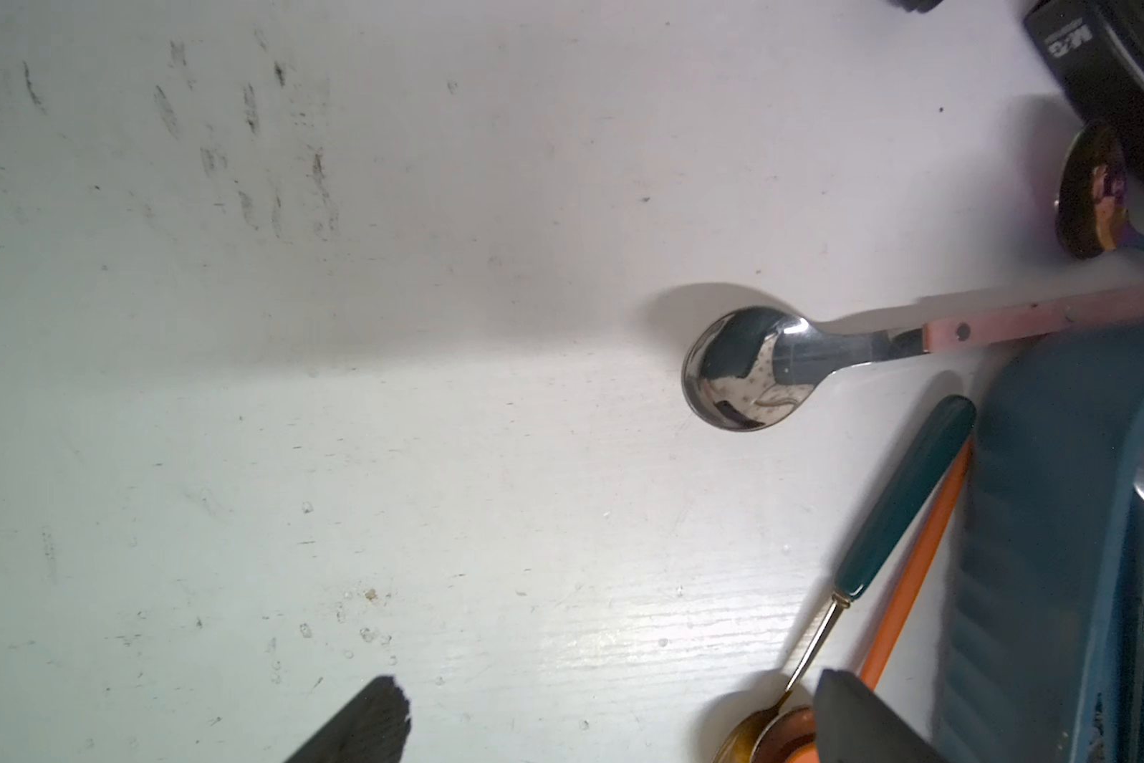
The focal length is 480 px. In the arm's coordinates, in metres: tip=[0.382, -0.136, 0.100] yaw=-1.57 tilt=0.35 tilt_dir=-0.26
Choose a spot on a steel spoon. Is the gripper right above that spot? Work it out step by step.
Steel spoon: at (1094, 225)
Where the gripper would land: (595, 532)
Error right in the picture ≈ 0.182 m
Error up in the picture ≈ 0.107 m
Picture right, in the arm's axes = (cos(yaw), sin(yaw)) = (cos(-1.57), sin(-1.57)) = (0.001, -1.000)
Picture up, in the arm's axes = (-sin(yaw), cos(yaw)) = (1.000, 0.001)
Move = error right * picture right + error up * picture up = 0.182 * (0.001, -1.000) + 0.107 * (1.000, 0.001) = (0.107, -0.182) m
Goal = tip + move = (0.382, -0.136) + (0.107, -0.182) = (0.489, -0.318) m
Length of the move = sqrt(0.107^2 + (-0.182)^2) = 0.211 m
Lined up (within 0.02 m)? 0.211 >= 0.02, so no
